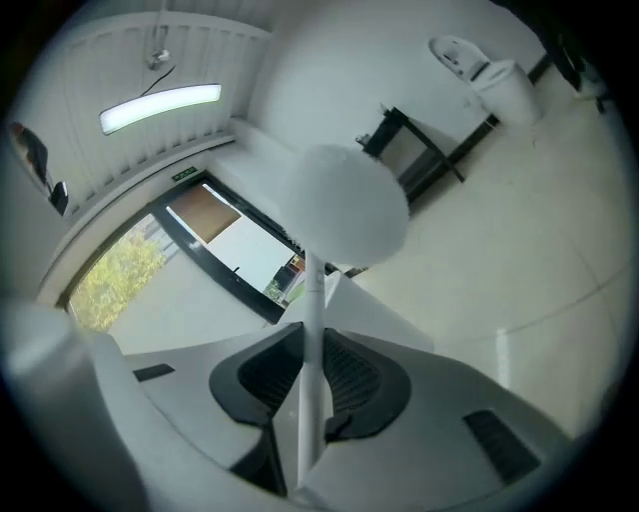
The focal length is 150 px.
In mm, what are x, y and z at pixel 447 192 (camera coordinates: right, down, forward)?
(1226, -558, 1113)

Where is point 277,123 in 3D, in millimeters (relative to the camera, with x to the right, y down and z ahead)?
(-578, -1808, 1717)

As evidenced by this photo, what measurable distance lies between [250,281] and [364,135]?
208.4 cm

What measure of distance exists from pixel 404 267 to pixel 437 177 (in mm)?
1247

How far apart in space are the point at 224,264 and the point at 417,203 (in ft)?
7.563

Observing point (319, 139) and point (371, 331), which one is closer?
point (371, 331)

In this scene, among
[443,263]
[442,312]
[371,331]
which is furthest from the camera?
[443,263]

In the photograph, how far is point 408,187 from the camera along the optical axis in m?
1.211

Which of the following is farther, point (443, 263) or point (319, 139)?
point (319, 139)

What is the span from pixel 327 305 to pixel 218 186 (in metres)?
2.298

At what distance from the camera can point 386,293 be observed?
1.124m

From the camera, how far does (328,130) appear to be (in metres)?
1.562

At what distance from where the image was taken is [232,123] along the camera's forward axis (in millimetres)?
1759

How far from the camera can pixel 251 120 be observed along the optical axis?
70.91 inches

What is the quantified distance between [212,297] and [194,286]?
8.74 inches

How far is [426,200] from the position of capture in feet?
4.646

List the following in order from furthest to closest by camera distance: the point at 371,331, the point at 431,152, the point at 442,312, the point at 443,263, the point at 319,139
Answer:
the point at 319,139 → the point at 431,152 → the point at 443,263 → the point at 442,312 → the point at 371,331

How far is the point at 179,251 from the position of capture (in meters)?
1.306

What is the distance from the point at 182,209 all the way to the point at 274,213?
3.950 feet

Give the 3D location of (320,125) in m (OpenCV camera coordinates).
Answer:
(0.037, -1.559, 1.550)

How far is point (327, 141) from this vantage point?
1667 mm

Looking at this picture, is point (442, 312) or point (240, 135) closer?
point (442, 312)

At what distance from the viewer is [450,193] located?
3.475 feet
